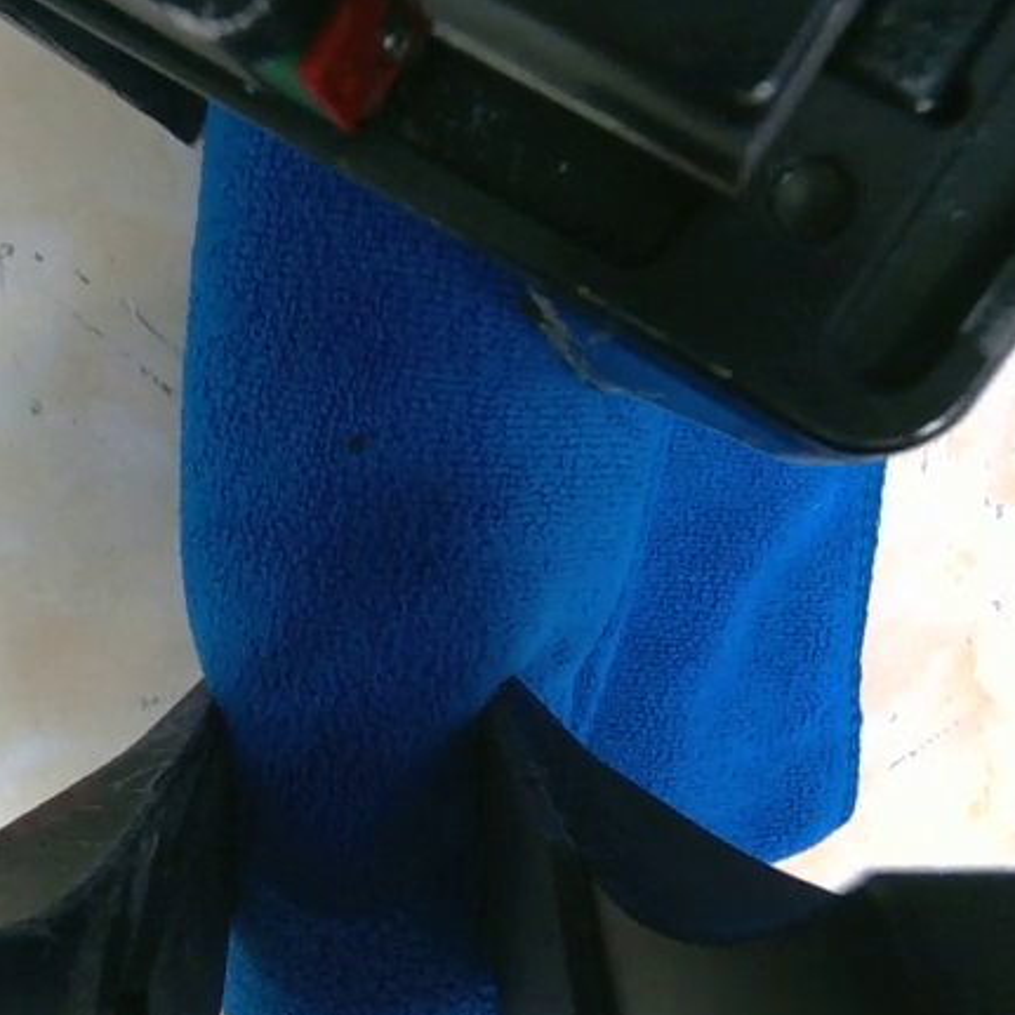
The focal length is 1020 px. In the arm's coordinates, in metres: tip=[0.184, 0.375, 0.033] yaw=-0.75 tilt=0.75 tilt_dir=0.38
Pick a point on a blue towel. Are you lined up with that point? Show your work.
Blue towel: at (465, 523)
Going straight down, the gripper lands at: (367, 689)
Offset right in the picture ≈ 0.000 m
Offset up in the picture ≈ 0.030 m
Picture right, in the arm's axes = (cos(yaw), sin(yaw)) = (cos(-0.75), sin(-0.75)) = (0.732, -0.682)
Picture up, in the arm's axes = (-sin(yaw), cos(yaw)) = (0.682, 0.732)
Move = offset right × picture right + offset up × picture up = 0.000 × (0.732, -0.682) + 0.030 × (0.682, 0.732) = (0.020, 0.022) m
Goal = tip + move = (0.184, 0.375) + (0.020, 0.022) = (0.204, 0.397) m
Distance to move = √(0.020² + 0.022²) = 0.030 m
Lined up (within 0.02 m)? 0.030 ≥ 0.02, so no
